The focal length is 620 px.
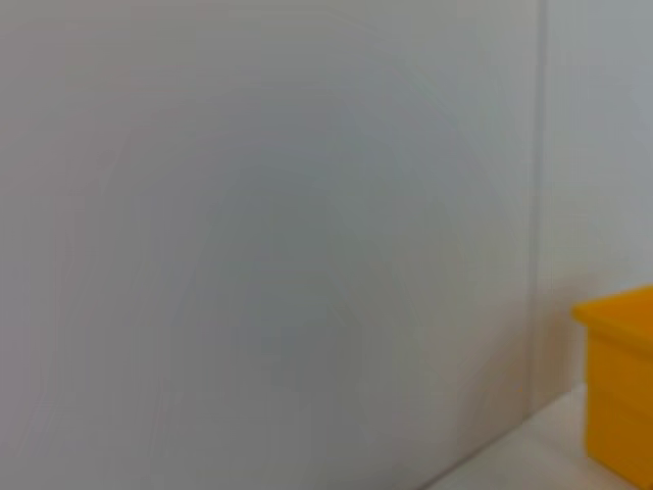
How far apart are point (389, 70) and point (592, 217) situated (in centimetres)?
28.3

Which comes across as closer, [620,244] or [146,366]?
[146,366]

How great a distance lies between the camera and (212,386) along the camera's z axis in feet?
0.976

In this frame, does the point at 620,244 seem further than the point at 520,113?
Yes

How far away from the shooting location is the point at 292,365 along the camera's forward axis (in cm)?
33.0

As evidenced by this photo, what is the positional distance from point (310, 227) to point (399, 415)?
0.514ft

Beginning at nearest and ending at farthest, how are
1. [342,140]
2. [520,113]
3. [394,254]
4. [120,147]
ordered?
[120,147]
[342,140]
[394,254]
[520,113]

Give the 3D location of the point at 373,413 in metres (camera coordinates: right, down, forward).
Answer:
(0.033, 0.102, 0.385)

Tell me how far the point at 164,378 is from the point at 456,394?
9.38 inches

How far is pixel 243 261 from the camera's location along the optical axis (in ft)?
0.966

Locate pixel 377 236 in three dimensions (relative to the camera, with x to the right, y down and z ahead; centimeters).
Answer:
(3.2, -0.7, 35.4)

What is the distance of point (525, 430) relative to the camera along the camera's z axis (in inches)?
19.70

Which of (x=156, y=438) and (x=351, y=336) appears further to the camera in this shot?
(x=351, y=336)

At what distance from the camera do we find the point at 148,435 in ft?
0.918

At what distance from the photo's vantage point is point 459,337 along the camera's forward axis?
432 mm

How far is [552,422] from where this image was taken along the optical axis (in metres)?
0.510

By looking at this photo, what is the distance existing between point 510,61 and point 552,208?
0.130 metres

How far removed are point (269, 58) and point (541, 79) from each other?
236 millimetres

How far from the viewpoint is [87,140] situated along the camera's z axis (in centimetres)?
23.5

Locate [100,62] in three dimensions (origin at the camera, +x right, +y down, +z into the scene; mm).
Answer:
(-81, -69, 233)

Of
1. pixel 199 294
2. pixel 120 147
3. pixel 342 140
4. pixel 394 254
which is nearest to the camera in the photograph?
pixel 120 147

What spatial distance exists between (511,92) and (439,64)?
0.262 feet

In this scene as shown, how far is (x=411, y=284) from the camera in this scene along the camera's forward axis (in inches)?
15.10
